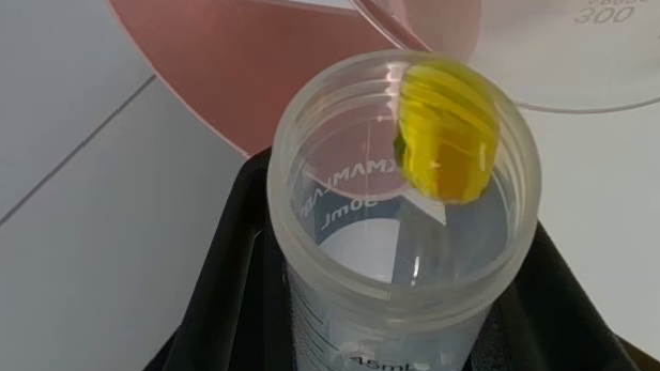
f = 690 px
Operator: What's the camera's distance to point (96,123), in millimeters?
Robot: 421 mm
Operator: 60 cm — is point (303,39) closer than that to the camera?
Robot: yep
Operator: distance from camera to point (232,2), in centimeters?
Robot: 29.0 cm
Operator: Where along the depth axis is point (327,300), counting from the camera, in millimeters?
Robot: 90 mm
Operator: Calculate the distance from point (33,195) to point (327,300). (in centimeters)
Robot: 36.1 cm
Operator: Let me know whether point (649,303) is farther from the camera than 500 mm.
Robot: nope
